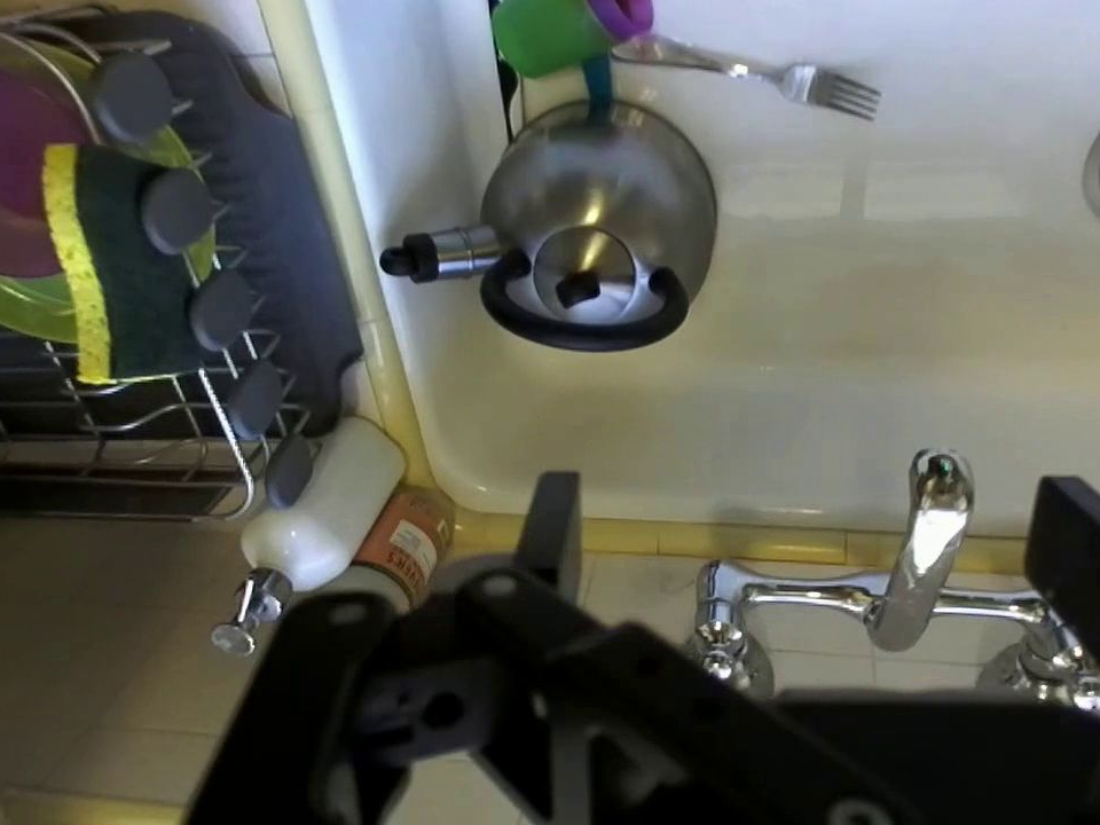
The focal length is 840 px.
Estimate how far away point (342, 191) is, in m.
0.569
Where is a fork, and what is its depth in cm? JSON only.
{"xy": [808, 84], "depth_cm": 64.1}
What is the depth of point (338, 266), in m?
0.584
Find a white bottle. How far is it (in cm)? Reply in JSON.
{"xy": [299, 540], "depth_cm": 56.7}
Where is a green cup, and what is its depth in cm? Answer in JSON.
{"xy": [539, 41], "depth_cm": 62.4}
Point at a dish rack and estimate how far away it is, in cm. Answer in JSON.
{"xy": [120, 450], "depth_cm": 65.1}
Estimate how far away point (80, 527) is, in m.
0.784
